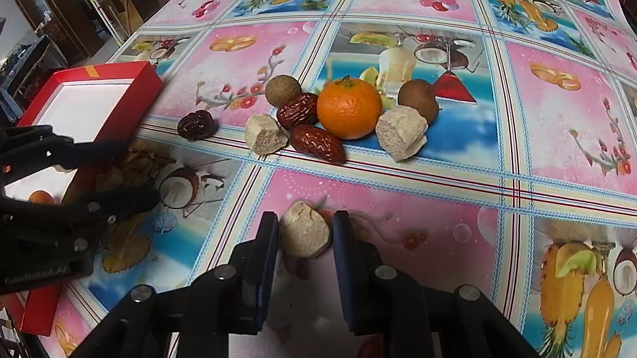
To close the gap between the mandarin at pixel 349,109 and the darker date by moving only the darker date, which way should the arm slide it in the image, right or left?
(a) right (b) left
(a) right
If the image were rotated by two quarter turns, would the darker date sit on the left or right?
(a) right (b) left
(a) right
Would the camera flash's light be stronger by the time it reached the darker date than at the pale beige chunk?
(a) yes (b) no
(b) no
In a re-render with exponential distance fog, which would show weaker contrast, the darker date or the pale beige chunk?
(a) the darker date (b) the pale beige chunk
(a) the darker date
